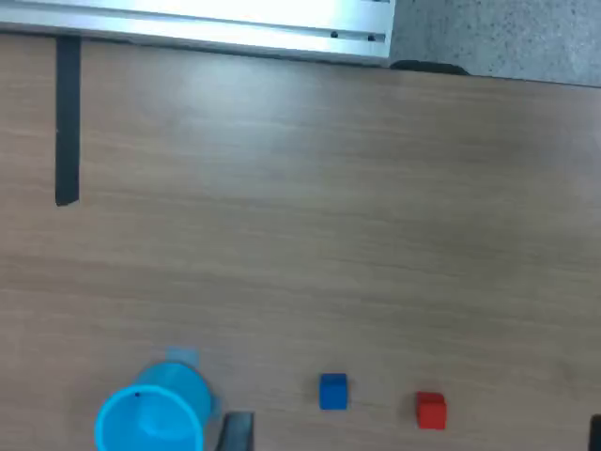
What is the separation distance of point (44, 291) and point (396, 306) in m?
0.351

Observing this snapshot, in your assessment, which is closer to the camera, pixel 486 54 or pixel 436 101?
pixel 436 101

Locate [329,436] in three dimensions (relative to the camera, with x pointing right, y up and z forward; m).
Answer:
(0.030, -0.214, 0.590)

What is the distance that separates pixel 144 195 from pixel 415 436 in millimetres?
361

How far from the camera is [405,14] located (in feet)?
3.983

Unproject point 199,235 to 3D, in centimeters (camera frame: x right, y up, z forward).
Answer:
(-9.8, -0.8, 55.9)

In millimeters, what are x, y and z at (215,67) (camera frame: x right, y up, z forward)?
(-77, 147, 528)

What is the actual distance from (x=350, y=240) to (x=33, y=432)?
392 millimetres

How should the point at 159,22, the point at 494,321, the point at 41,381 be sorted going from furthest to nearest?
the point at 41,381
the point at 494,321
the point at 159,22

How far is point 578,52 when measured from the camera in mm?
1203

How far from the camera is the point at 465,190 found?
0.534 metres

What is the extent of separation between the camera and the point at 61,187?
55.9cm

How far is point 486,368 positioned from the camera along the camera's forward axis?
56.5cm

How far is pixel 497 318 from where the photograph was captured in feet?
1.821

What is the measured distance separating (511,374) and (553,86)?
27.3cm

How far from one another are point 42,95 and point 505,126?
0.428m

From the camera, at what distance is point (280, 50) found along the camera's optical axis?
0.479 m

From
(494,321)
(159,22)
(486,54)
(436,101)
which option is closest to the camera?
(159,22)

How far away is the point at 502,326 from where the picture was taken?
55.6cm

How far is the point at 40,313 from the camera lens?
0.585m

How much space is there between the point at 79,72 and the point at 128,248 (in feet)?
0.559
